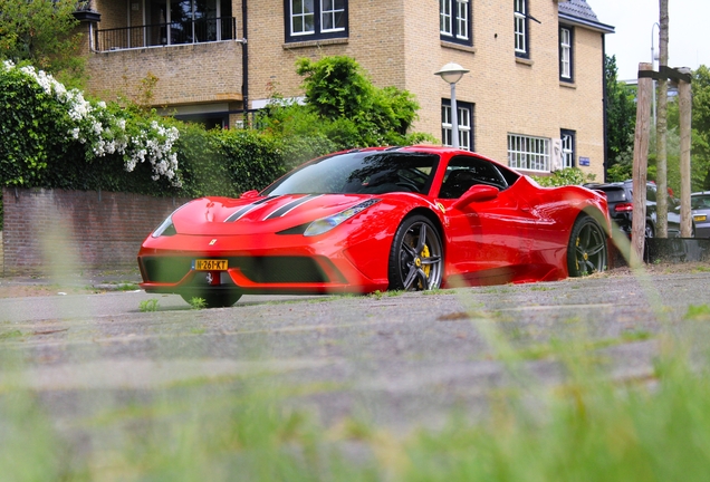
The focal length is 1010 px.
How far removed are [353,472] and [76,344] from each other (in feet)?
6.76

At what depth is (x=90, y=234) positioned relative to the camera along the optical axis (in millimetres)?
16438

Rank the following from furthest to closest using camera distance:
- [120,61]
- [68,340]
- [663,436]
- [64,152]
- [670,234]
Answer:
[120,61] → [670,234] → [64,152] → [68,340] → [663,436]

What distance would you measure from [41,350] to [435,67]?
913 inches

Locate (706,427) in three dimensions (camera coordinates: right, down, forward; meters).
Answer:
(0.51, 0.27, 1.47)

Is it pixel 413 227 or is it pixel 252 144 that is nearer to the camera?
pixel 413 227

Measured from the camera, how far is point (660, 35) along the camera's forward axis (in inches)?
600

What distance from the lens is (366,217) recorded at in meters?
7.18

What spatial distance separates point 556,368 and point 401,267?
16.9ft

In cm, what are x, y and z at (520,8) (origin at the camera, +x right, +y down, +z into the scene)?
(496, -697, 3009)

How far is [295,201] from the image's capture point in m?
7.53

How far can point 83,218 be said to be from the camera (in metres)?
16.2

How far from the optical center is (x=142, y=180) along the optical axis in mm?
17188

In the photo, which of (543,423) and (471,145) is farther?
(471,145)

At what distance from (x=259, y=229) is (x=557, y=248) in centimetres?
346

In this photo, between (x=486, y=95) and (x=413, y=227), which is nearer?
(x=413, y=227)

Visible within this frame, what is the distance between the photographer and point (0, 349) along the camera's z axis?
333cm

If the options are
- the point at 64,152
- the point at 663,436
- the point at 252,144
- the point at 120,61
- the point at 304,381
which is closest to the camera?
the point at 663,436

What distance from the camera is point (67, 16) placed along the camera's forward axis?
88.3 ft

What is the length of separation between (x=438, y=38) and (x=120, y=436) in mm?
24869

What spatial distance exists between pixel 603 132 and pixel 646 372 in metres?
33.4

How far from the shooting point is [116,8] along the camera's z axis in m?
28.7

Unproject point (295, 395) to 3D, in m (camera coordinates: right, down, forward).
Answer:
(-0.12, 0.30, 1.97)
